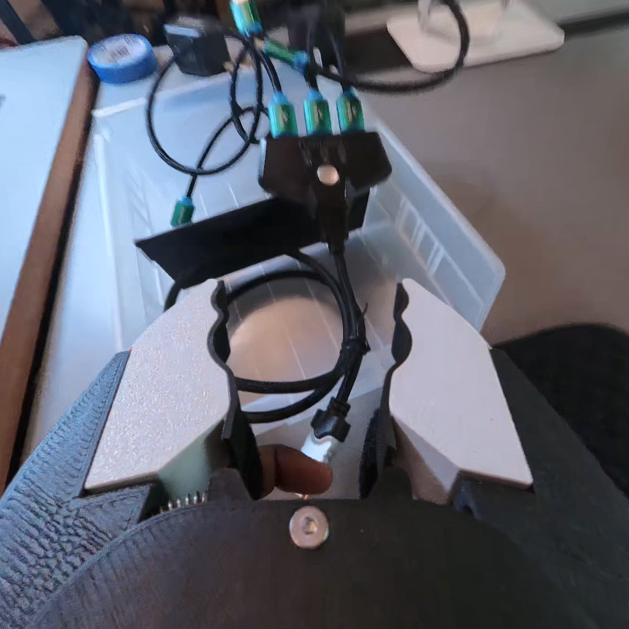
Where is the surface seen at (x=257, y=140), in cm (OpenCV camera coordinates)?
(-5.4, -16.7, 30.5)

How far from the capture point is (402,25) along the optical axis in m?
0.505

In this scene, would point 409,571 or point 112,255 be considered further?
point 112,255

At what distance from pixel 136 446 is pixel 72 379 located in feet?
0.890

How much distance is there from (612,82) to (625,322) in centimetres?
36.1

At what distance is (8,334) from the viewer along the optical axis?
0.264m

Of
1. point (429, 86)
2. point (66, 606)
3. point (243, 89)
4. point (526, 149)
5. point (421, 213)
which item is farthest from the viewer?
point (526, 149)

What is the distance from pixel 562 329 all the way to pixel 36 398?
0.426 metres

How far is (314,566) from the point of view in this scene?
46 mm

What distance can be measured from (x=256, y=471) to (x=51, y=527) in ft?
0.220

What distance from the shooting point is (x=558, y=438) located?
0.220 feet

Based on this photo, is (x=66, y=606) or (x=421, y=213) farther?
(x=421, y=213)

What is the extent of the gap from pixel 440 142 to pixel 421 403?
400 mm

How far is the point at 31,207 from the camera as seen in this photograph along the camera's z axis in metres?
0.324

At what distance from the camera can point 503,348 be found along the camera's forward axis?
0.247m

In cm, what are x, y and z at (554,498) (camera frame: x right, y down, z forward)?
(4.2, 3.2, 5.8)

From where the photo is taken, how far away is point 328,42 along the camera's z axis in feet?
0.821

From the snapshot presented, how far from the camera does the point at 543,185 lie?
0.339 meters

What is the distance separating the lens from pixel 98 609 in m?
0.043

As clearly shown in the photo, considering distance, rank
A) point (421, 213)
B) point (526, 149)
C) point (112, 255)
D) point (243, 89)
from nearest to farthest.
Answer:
point (112, 255) → point (421, 213) → point (243, 89) → point (526, 149)

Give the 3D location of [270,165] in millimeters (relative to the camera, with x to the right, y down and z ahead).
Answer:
(-31, -107, 229)

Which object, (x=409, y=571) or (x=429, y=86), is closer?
(x=409, y=571)

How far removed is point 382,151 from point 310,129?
0.185 feet
